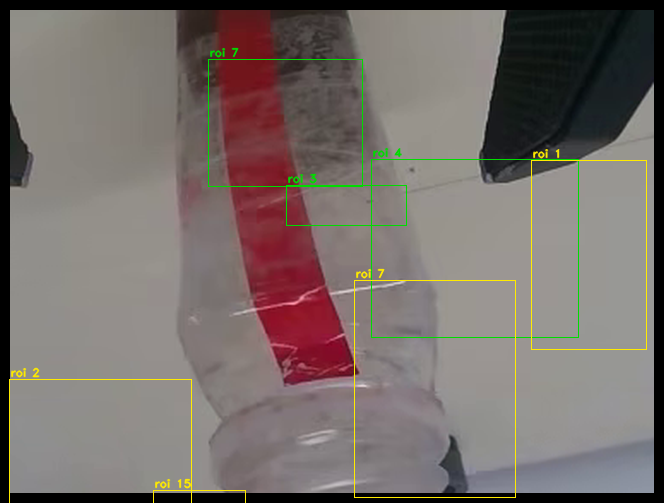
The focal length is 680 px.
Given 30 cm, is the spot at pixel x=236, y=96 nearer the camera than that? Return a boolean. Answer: True
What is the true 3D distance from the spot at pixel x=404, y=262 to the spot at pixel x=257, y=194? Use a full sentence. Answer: Between the spot at pixel x=404, y=262 and the spot at pixel x=257, y=194, the distance is 2.8 cm.
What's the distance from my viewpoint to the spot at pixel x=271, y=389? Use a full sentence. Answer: Measured from the camera, the spot at pixel x=271, y=389 is 12.2 cm away.
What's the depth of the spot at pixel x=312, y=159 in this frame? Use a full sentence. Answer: The camera sees the spot at pixel x=312, y=159 at a depth of 12.1 cm.
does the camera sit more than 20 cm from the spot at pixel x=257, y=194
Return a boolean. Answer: False
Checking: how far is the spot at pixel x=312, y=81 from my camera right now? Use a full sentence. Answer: From the lens, the spot at pixel x=312, y=81 is about 13.3 cm away.
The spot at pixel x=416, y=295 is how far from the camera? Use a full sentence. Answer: The photo places the spot at pixel x=416, y=295 at a depth of 12.0 cm.
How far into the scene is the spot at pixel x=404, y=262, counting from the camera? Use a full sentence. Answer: In camera coordinates, the spot at pixel x=404, y=262 has a depth of 11.8 cm.
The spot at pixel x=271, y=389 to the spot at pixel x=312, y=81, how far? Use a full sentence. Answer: Measured point to point, the spot at pixel x=271, y=389 and the spot at pixel x=312, y=81 are 6.0 cm apart.
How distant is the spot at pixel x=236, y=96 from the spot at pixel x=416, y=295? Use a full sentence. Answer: The 3D distance between the spot at pixel x=416, y=295 and the spot at pixel x=236, y=96 comes to 5.2 cm.
